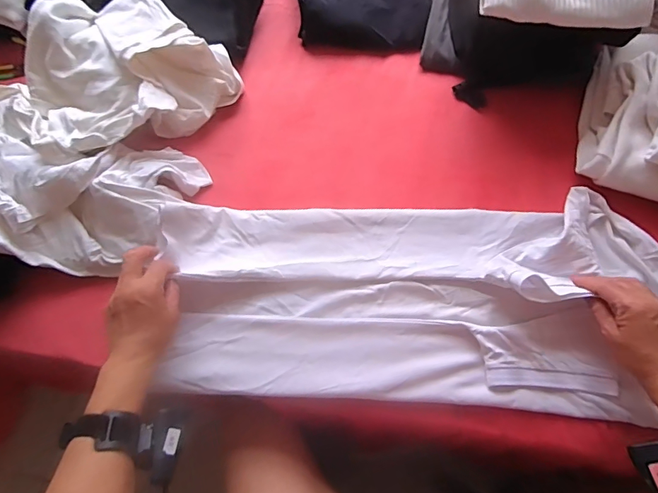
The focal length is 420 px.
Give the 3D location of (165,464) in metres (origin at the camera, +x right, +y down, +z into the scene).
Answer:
(-0.159, 0.212, 0.413)

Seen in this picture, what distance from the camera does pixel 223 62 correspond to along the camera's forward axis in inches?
25.96

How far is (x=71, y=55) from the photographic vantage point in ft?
1.991

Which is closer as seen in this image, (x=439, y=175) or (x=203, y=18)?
(x=439, y=175)

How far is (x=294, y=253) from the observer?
1.894ft

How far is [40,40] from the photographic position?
59.4cm

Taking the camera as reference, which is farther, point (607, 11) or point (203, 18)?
point (203, 18)

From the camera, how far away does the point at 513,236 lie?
1.871 feet

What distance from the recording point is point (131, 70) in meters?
0.593

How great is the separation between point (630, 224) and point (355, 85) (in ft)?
1.478

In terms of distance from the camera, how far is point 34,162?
0.571 m

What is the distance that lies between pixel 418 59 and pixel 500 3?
0.607ft

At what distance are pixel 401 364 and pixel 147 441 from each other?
11.56 inches

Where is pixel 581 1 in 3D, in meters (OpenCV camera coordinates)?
(0.326, -0.316, 0.535)

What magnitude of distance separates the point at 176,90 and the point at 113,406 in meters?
0.444

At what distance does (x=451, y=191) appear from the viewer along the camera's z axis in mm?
615

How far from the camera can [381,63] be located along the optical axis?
695 mm

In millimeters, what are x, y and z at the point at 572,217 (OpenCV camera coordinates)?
(326, -38, 552)

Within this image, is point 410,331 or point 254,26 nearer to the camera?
point 410,331

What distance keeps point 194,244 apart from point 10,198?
0.780ft

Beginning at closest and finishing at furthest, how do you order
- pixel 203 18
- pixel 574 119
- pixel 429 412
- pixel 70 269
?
pixel 429 412
pixel 70 269
pixel 574 119
pixel 203 18

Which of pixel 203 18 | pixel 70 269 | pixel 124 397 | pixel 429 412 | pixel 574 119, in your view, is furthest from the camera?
pixel 203 18

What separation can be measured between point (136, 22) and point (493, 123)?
544 millimetres
